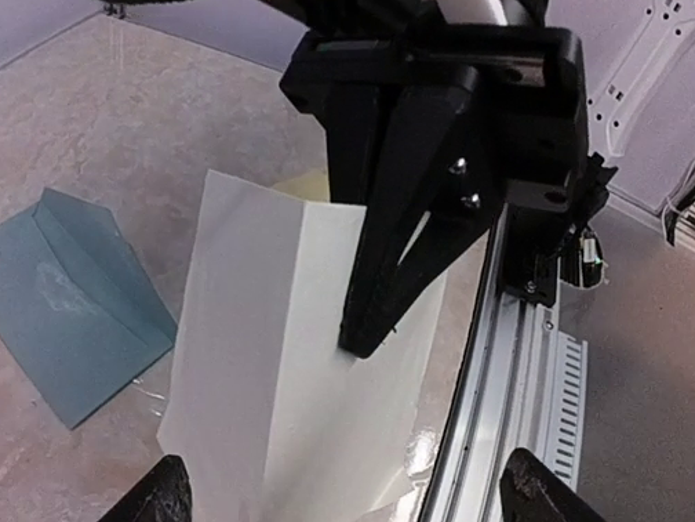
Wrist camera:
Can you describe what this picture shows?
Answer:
A black robotic gripper is in front of a creased white paper item, with a blue envelope lying on a mottled surface to the left and a metal rail to the right.
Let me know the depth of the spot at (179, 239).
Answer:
44.0 cm.
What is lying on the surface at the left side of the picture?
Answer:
A blue envelope
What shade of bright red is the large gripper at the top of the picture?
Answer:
It isn't red; it's black.
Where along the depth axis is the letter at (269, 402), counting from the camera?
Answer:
12.8 cm.
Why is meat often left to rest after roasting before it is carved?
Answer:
Resting helps the meat hold on to its juices when it is cut.
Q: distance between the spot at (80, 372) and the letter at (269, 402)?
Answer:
28.2 cm.
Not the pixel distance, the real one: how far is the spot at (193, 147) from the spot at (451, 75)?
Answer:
45.2 cm.
